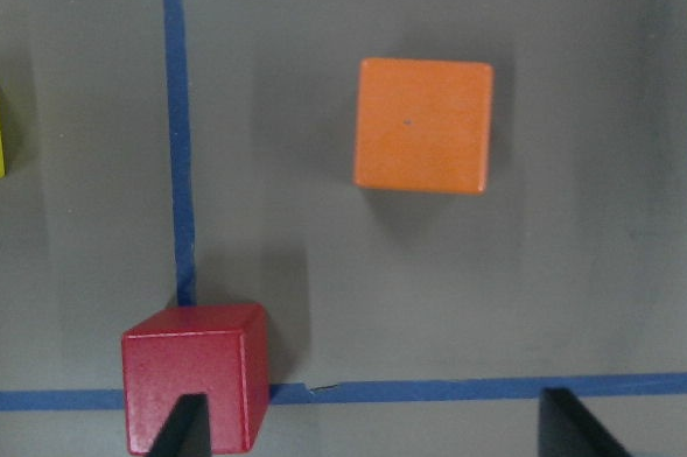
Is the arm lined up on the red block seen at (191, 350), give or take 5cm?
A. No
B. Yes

A

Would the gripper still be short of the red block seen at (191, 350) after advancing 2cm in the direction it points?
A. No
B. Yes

B

